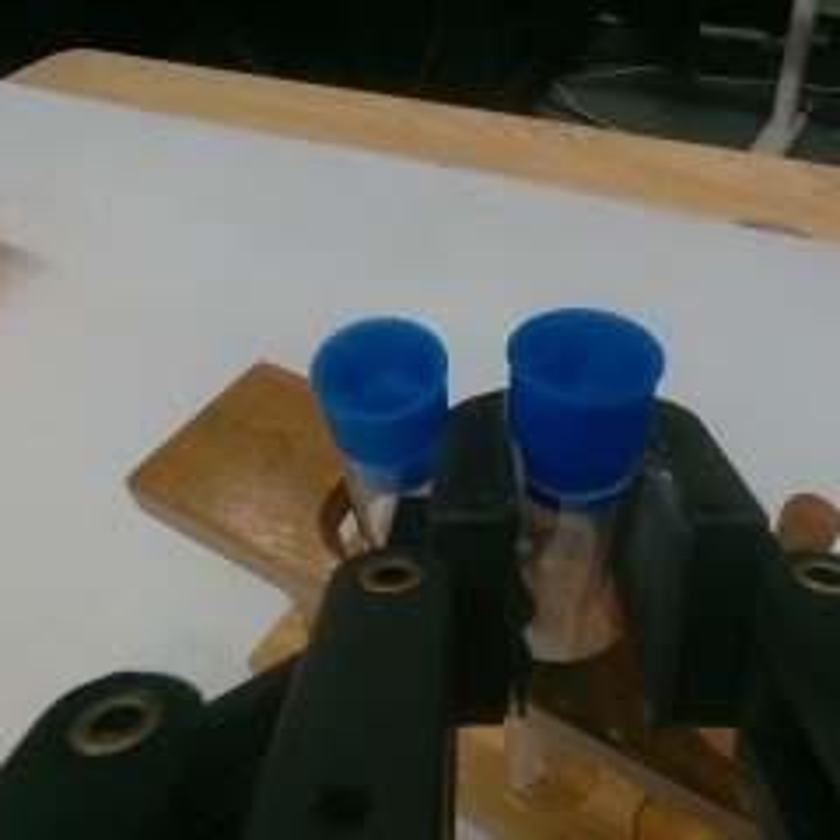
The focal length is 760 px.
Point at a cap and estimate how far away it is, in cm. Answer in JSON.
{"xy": [379, 369], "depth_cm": 7.9}
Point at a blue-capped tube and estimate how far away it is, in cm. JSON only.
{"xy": [586, 355], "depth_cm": 7.0}
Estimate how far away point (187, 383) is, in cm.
27.4
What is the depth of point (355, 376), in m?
0.079
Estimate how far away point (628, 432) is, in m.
0.068
